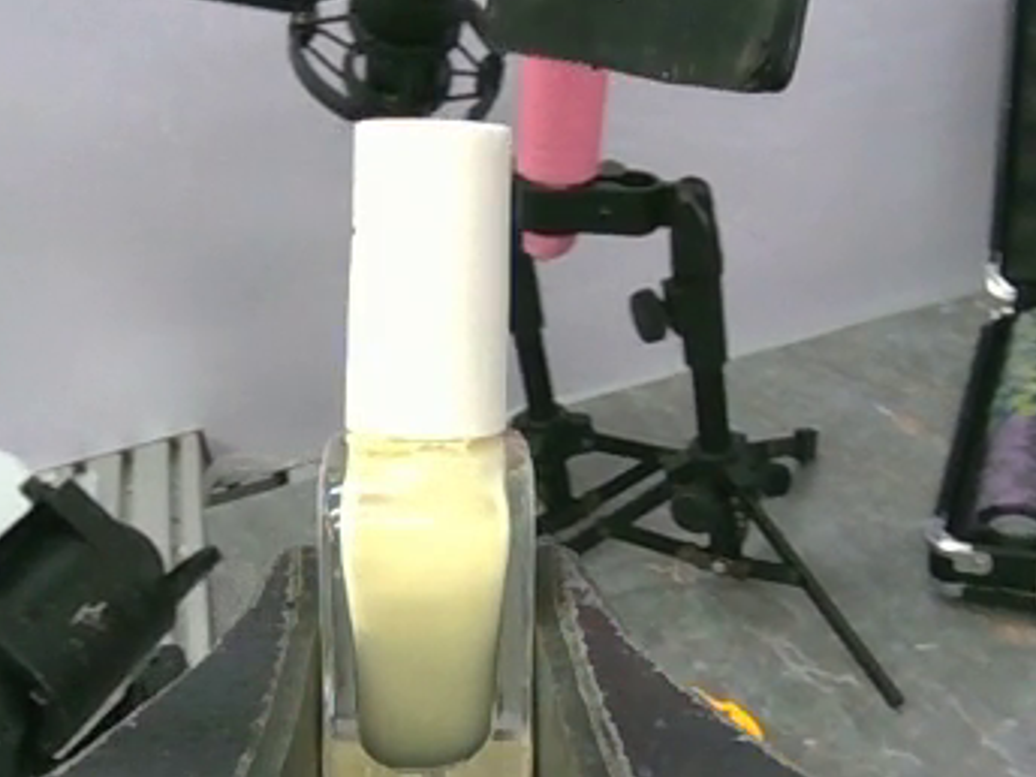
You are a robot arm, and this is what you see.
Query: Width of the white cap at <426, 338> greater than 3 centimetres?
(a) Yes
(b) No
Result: b
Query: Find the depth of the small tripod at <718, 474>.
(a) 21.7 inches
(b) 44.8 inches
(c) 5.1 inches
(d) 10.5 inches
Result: a
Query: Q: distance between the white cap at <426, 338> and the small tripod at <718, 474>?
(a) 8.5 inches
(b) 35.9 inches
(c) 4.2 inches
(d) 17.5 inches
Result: d
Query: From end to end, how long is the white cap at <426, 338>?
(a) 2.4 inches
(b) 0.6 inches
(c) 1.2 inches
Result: c
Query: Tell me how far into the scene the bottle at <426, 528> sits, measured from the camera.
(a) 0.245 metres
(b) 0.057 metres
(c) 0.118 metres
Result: c
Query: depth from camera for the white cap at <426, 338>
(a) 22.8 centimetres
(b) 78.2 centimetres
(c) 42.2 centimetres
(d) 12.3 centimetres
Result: d
